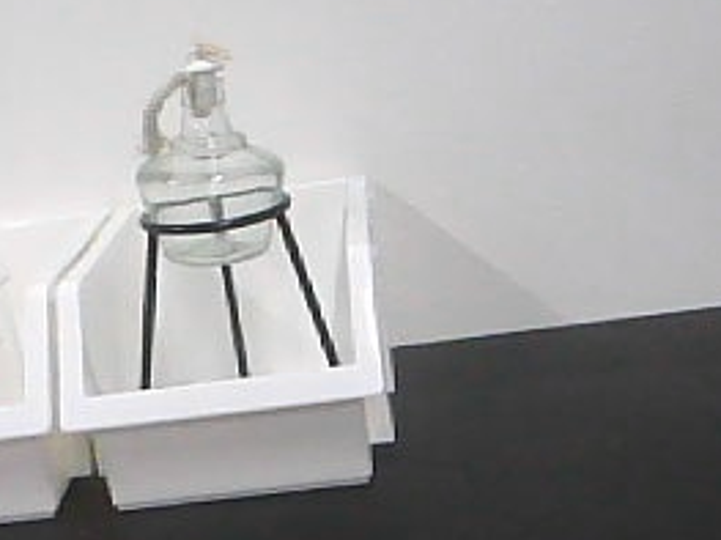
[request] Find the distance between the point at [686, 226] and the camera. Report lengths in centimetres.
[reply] About 84.3 centimeters
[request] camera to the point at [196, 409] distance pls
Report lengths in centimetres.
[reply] About 61.7 centimeters
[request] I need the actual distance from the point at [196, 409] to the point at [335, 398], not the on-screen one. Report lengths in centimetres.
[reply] About 6.5 centimeters
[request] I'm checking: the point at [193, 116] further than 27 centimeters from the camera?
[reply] Yes
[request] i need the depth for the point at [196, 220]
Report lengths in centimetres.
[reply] About 67.3 centimeters
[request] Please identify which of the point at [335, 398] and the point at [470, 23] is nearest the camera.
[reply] The point at [335, 398]
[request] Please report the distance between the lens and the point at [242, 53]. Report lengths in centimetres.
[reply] About 81.1 centimeters
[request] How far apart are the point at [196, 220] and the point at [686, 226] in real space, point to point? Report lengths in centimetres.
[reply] About 32.7 centimeters
